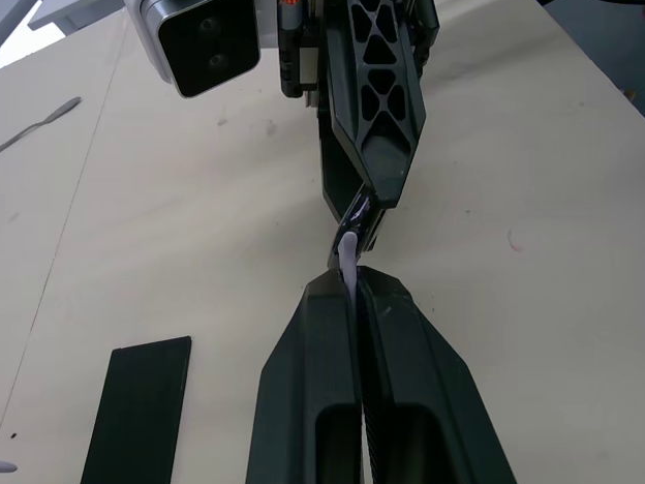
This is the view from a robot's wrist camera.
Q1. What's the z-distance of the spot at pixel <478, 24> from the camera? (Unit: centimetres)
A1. The spot at pixel <478, 24> sits about 30 centimetres away.

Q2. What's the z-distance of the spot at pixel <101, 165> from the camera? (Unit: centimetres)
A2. The spot at pixel <101, 165> sits about 38 centimetres away.

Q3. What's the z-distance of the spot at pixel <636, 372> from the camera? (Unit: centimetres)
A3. The spot at pixel <636, 372> sits about 15 centimetres away.

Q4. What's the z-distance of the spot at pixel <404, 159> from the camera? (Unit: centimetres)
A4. The spot at pixel <404, 159> sits about 12 centimetres away.

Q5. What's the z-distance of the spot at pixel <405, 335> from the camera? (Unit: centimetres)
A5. The spot at pixel <405, 335> sits about 7 centimetres away.

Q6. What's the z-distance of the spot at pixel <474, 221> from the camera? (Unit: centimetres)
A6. The spot at pixel <474, 221> sits about 21 centimetres away.

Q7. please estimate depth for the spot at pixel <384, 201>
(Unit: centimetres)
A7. About 11 centimetres from the camera.

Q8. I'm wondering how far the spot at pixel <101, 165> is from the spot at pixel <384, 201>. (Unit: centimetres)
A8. About 36 centimetres.

